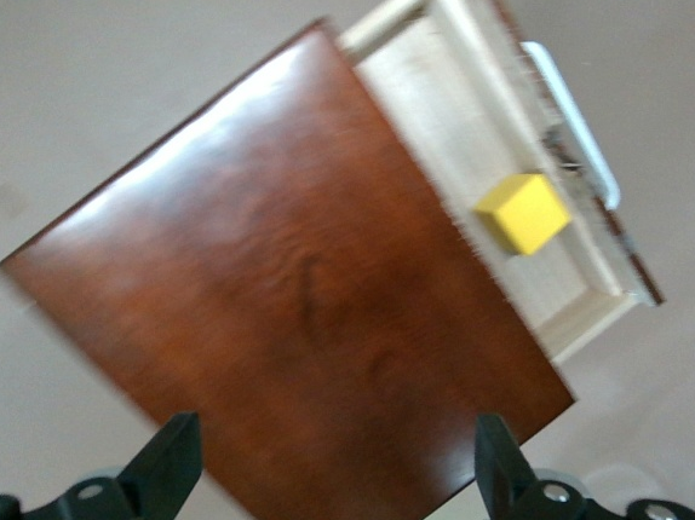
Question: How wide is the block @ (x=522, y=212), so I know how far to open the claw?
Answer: 6.2 cm

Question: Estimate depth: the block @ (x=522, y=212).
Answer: 38.5 cm

